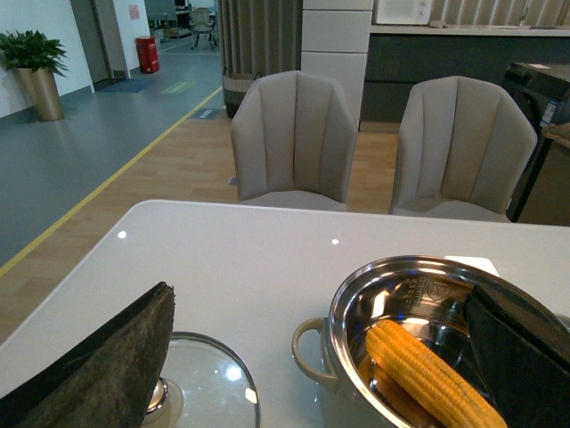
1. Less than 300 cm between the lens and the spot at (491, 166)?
yep
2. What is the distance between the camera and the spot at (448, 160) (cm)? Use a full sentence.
Relative to the camera, the spot at (448, 160) sits at a depth of 140.7 cm.
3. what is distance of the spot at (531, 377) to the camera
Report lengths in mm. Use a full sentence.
Measured from the camera, the spot at (531, 377) is 76 mm away.
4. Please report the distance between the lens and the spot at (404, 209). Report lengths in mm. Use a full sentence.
In this image, the depth of the spot at (404, 209) is roughly 1402 mm.
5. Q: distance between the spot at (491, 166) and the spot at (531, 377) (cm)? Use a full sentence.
distance from the spot at (491, 166) to the spot at (531, 377) is roughly 146.1 cm
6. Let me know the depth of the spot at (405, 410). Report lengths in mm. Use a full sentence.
The spot at (405, 410) is at a depth of 371 mm.
